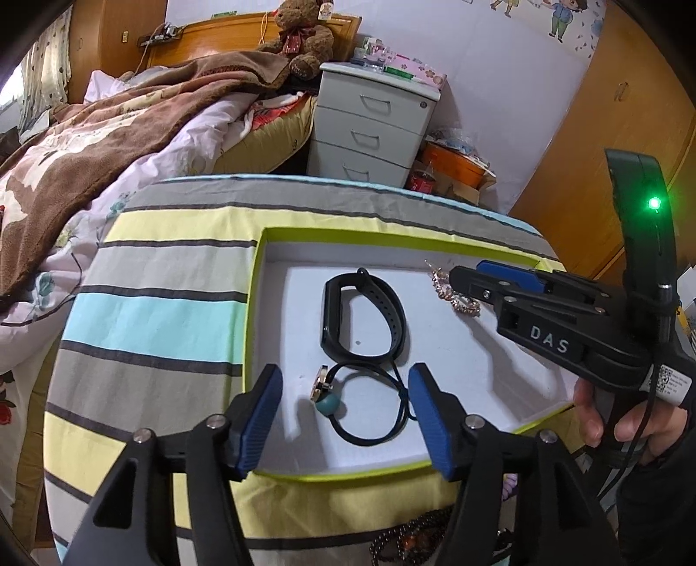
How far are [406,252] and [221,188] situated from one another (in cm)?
19.4

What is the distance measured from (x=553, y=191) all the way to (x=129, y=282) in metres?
1.300

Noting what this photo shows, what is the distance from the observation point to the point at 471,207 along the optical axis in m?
0.322

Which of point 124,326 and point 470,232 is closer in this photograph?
point 124,326

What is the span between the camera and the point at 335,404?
0.441 ft

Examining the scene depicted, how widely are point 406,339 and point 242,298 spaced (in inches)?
4.51

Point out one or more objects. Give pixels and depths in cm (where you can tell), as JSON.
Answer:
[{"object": "shallow white box", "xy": [261, 279]}, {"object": "black cord necklace", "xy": [370, 405]}, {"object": "black wristband", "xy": [363, 320], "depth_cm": 18.0}]

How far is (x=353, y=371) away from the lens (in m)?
0.158

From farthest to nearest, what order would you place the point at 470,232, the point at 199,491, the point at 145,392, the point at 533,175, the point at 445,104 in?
1. the point at 533,175
2. the point at 445,104
3. the point at 470,232
4. the point at 145,392
5. the point at 199,491

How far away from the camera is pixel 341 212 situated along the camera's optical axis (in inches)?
9.74

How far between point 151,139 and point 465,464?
710 millimetres

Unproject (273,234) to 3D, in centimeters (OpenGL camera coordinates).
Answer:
(-4.8, 4.4, -17.5)

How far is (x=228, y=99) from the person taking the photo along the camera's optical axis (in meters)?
0.508

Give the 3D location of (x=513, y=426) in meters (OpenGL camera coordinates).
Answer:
(0.126, -0.094, -0.153)

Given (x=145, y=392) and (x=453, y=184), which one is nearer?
(x=145, y=392)

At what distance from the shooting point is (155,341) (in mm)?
141

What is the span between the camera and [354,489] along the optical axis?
11.9 centimetres

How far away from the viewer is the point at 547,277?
149 mm
